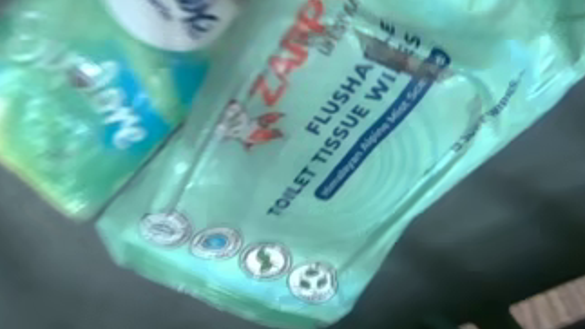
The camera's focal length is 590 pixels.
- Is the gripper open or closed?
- I can't tell, as the gripper isn't clearly visible in the photo.
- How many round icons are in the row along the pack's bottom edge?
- There are four round icons in the row.
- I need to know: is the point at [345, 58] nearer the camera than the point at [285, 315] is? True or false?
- true
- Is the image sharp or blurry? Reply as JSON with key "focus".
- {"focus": "blurry"}
